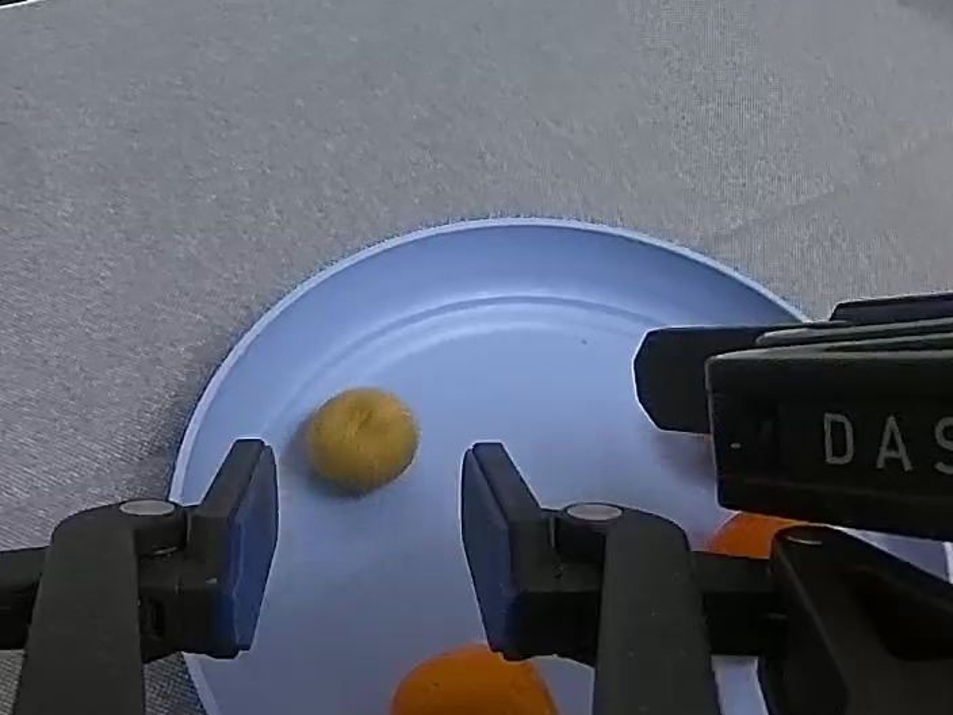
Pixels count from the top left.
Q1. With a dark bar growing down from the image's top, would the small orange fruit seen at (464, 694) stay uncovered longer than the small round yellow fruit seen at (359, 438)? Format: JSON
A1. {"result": "yes"}

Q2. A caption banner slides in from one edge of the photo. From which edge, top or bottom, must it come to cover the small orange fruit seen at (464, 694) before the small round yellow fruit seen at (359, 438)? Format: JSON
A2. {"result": "bottom"}

